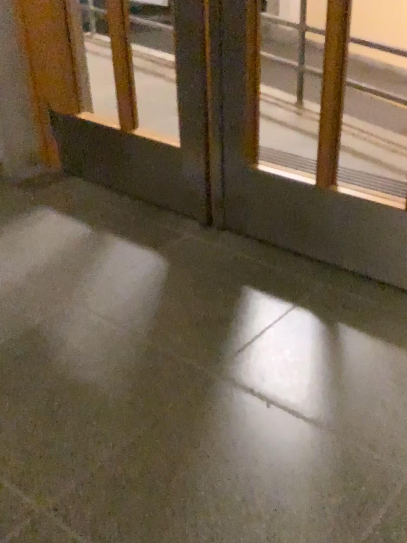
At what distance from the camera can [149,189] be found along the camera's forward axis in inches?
126

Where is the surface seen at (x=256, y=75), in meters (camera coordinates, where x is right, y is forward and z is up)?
(0.20, 2.62, 0.74)

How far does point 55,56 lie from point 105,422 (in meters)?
1.99

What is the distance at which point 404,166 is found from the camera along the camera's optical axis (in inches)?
142

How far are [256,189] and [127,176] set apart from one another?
0.75 meters

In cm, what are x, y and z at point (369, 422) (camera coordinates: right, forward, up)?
(48, 192, -44)

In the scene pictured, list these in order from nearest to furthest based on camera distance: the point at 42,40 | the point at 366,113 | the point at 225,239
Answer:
1. the point at 225,239
2. the point at 42,40
3. the point at 366,113

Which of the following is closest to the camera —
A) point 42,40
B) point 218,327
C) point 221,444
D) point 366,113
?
point 221,444

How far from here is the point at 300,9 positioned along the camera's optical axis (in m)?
4.13

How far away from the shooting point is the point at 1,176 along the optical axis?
3.57 metres

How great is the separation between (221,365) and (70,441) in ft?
1.76

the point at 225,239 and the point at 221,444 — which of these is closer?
the point at 221,444

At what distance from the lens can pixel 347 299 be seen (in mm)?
2471

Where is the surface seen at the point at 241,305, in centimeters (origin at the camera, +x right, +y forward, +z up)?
(14, 246, -12)

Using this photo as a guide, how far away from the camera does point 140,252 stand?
2844mm

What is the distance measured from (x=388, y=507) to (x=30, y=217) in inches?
84.5

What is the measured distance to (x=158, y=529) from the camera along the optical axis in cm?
163

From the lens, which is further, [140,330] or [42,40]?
[42,40]

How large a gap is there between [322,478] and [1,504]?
0.83 m

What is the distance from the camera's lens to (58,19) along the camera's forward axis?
10.4 feet

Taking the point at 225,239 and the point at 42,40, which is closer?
the point at 225,239

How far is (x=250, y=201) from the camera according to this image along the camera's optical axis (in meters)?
2.84

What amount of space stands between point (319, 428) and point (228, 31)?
1.51 metres
